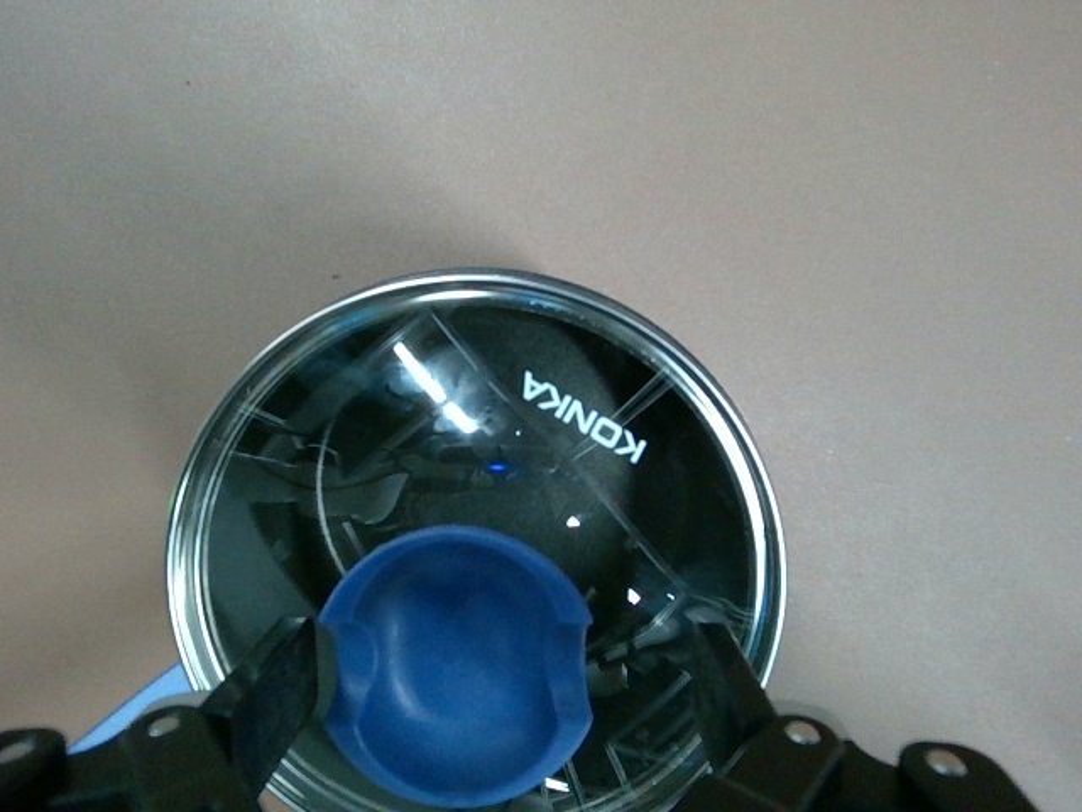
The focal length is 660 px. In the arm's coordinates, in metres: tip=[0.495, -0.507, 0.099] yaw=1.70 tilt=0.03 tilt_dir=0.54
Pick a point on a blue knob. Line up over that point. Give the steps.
Blue knob: pixel (453, 662)
Spot straight below the gripper: (505, 661)
Offset right in the picture ≈ -0.010 m
Offset up in the picture ≈ 0.007 m
Picture right, in the arm's axes = (cos(yaw), sin(yaw)) = (cos(1.70), sin(1.70)) = (-0.129, 0.992)
Picture up, in the arm's axes = (-sin(yaw), cos(yaw)) = (-0.992, -0.129)
Move = offset right × picture right + offset up × picture up = -0.010 × (-0.129, 0.992) + 0.007 × (-0.992, -0.129) = (-0.006, -0.011) m
Goal = tip + move = (0.495, -0.507) + (-0.006, -0.011) = (0.489, -0.518) m
Distance to move = √((-0.006)² + (-0.011)²) = 0.013 m
Lined up before the move (within 0.02 m)? 0.013 < 0.02, so yes
